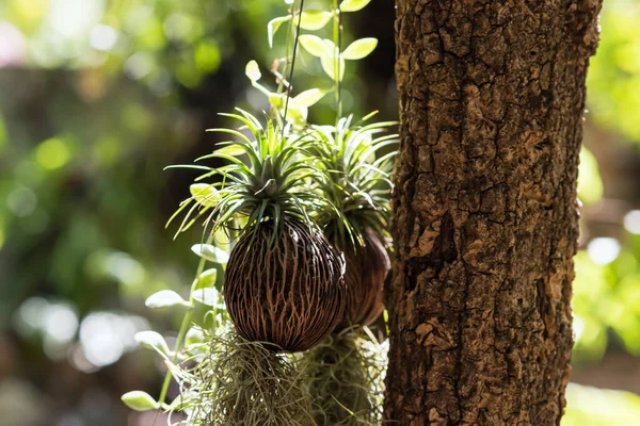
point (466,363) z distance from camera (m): 0.721
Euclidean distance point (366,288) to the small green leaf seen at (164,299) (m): 0.152
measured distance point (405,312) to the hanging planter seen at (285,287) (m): 0.098
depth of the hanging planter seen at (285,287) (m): 0.696
